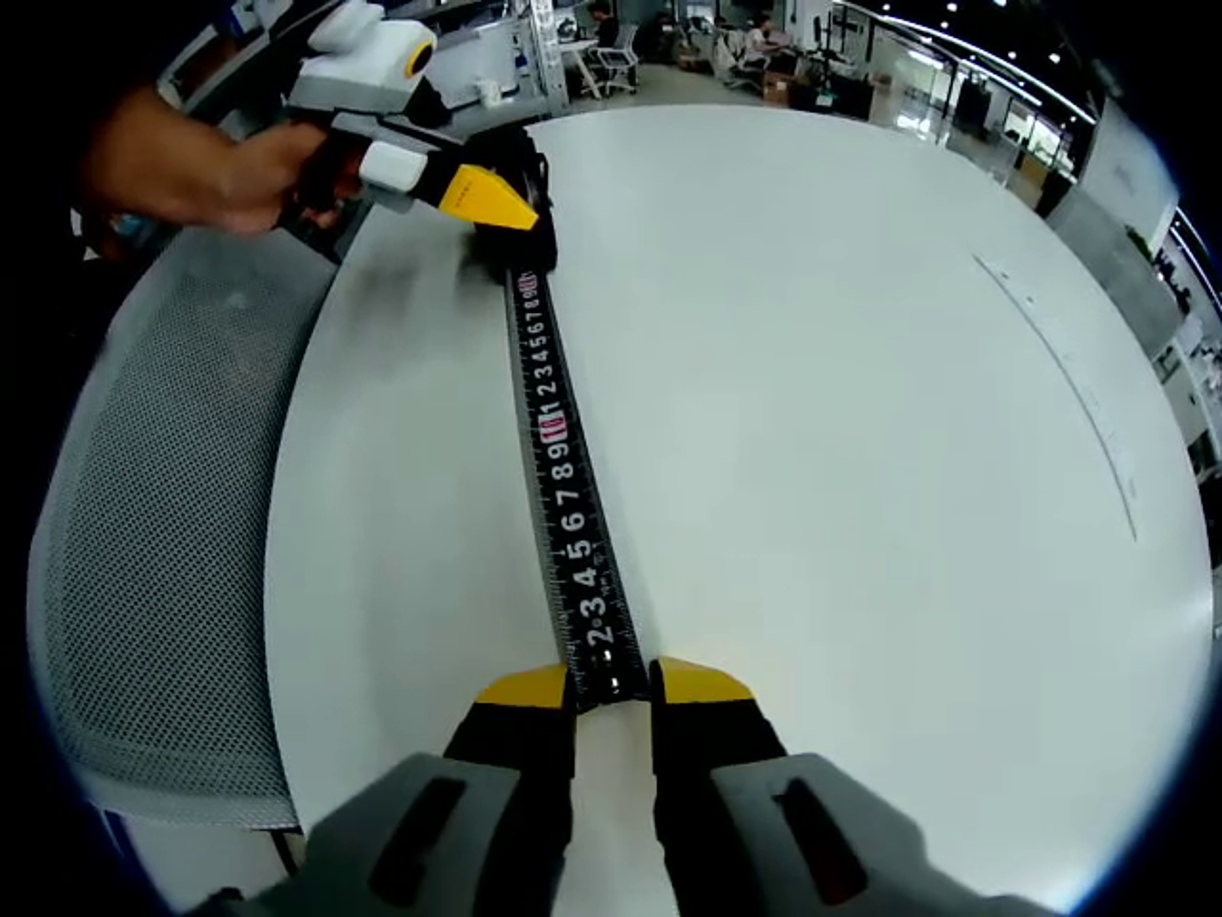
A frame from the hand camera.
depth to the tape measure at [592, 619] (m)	0.11
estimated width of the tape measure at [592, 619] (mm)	22
